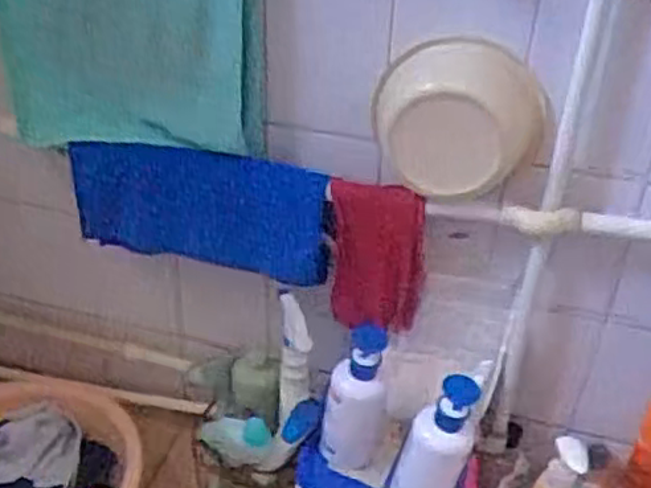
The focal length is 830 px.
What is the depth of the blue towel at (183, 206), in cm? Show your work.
Opposite edges: (73, 184), (325, 231)
True size ≈ 35.3 cm
Apparent size = √((325 - 73)² + (231 - 184)²) = 256 px
Distance from the camera = focal length · true size / apparent size = 830 · 35.3 / 256 = 114.4 cm
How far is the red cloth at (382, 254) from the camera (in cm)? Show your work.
Opposite edges: (388, 184), (388, 330)
True size ≈ 19.2 cm
Apparent size = 330 - 184 = 146 px
Distance from the camera = focal length · true size / apparent size = 830 · 19.2 / 146 = 109.2 cm
